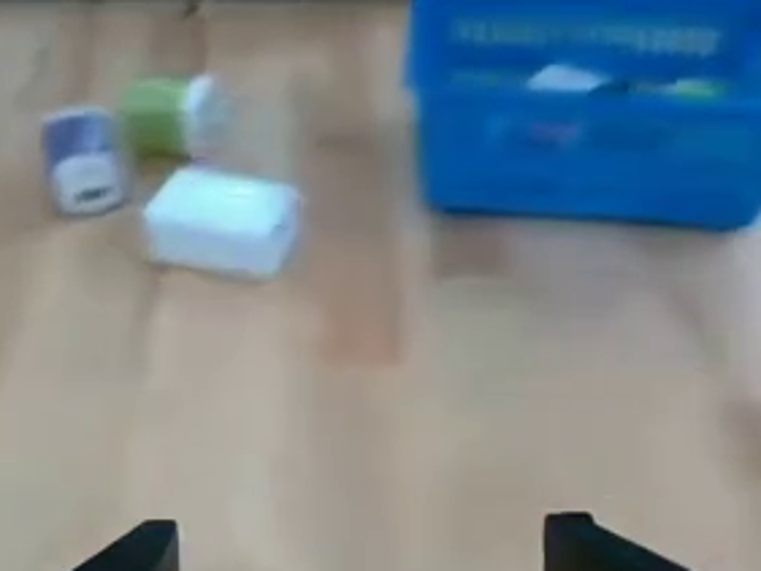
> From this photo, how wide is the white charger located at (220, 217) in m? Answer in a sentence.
The true width of the white charger located at (220, 217) is 0.038 metres.
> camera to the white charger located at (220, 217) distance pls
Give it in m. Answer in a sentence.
The distance between the camera and the white charger located at (220, 217) comes out to 0.315 metres.
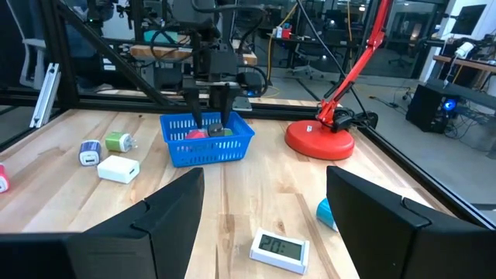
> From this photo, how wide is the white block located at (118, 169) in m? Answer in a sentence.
The true width of the white block located at (118, 169) is 0.036 metres.
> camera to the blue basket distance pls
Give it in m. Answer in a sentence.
The distance between the camera and the blue basket comes out to 0.417 metres.
